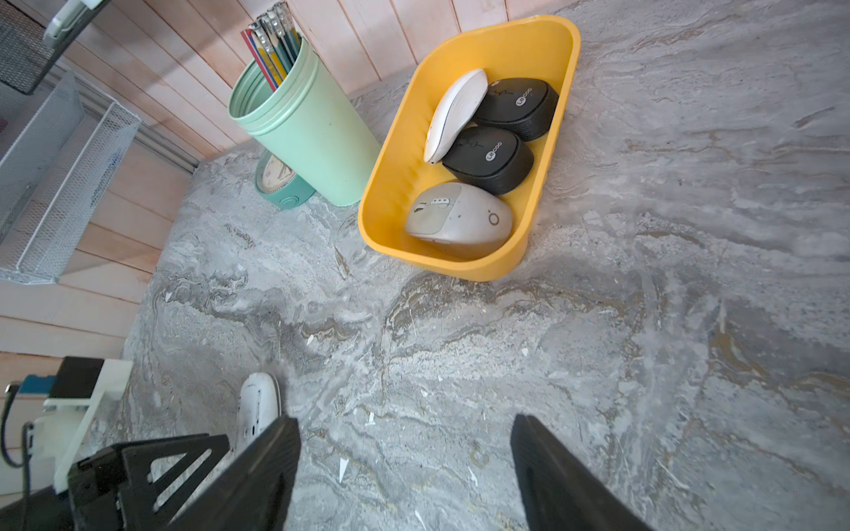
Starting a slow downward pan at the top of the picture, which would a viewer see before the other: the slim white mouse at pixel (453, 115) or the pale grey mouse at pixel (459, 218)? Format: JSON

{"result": "the slim white mouse"}

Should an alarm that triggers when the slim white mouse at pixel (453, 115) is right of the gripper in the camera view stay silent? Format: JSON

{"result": "no"}

